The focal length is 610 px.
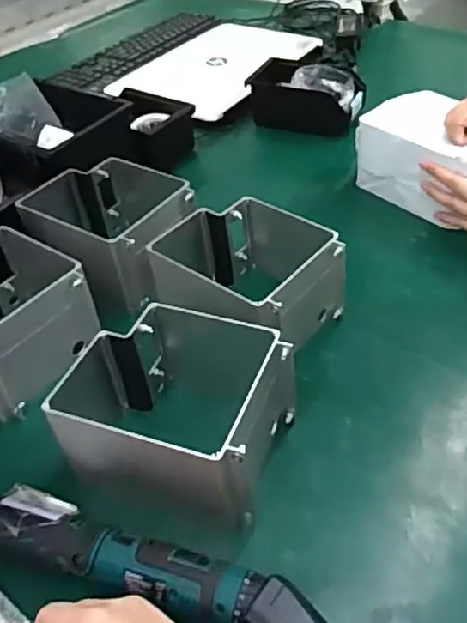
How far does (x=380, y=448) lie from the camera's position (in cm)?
54.5

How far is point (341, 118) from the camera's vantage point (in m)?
0.944

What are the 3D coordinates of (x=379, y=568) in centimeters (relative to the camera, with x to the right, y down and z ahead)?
(11.0, 19.1, 47.2)

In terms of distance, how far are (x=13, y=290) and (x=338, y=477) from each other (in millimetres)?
405

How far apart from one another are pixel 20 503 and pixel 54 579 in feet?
0.216

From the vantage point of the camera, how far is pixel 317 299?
0.646m

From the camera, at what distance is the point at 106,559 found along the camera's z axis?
1.514 feet

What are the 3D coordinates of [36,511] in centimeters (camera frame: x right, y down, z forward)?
(-14.6, 14.7, 49.5)

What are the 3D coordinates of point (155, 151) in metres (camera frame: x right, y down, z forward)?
(-0.109, -0.228, 0.865)

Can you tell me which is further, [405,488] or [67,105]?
[67,105]

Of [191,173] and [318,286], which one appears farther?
[191,173]

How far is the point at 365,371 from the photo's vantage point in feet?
1.998

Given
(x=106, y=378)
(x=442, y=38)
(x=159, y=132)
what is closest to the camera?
(x=106, y=378)

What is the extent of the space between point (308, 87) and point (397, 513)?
0.684 meters

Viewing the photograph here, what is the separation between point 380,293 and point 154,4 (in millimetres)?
1079

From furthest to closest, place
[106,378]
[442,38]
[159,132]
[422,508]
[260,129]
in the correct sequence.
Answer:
[442,38], [260,129], [159,132], [106,378], [422,508]

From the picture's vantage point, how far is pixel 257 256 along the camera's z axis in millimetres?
698

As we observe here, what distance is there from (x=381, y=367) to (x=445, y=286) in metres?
0.139

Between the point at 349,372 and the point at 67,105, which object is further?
the point at 67,105

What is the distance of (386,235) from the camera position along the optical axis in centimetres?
74.7

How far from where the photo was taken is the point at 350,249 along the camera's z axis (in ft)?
2.383

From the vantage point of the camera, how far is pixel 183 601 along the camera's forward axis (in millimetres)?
442

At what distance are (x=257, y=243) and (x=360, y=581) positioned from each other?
1.185ft
